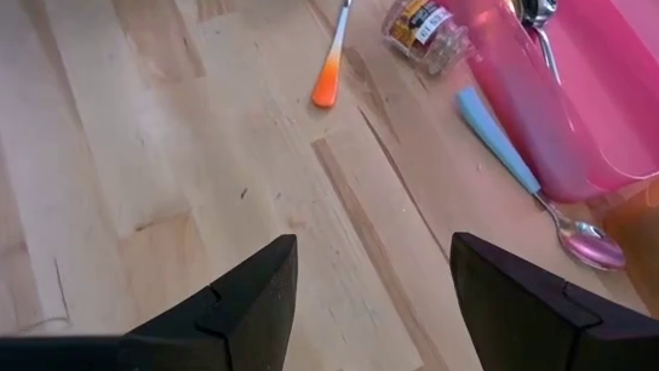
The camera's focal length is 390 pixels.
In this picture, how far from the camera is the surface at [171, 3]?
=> Somewhere near 30.9 centimetres.
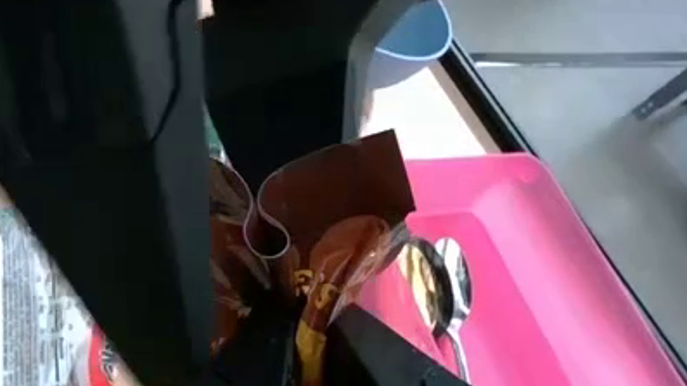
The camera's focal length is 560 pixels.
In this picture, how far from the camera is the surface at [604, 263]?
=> Somewhere near 42.6 centimetres.
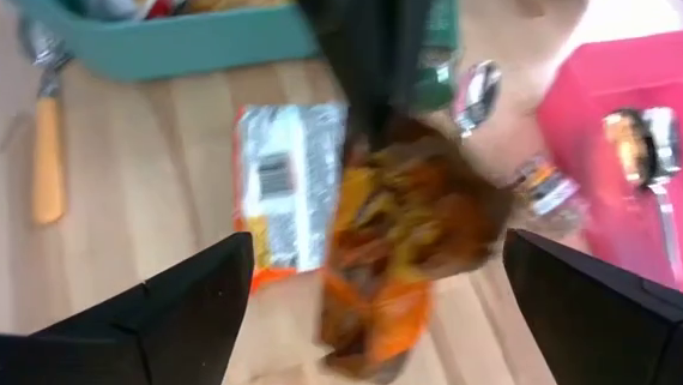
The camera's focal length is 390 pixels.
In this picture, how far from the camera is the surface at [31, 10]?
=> Somewhere near 24.8 centimetres.
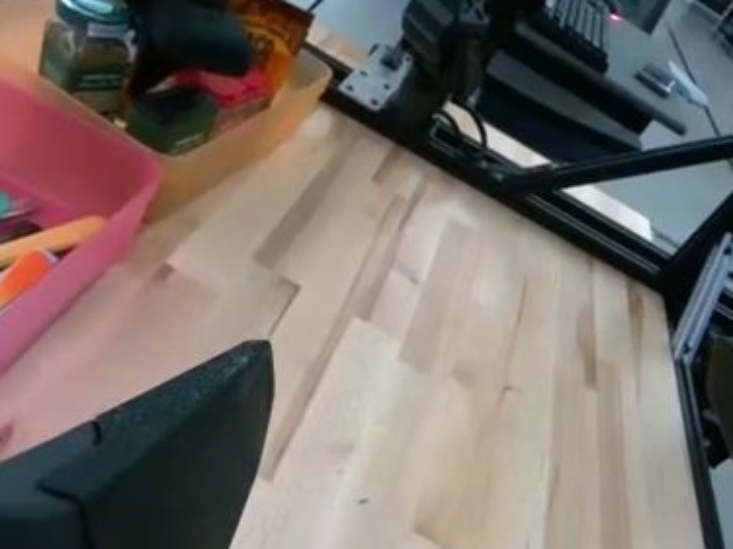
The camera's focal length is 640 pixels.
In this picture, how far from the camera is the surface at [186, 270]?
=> Somewhere near 45.2 centimetres.
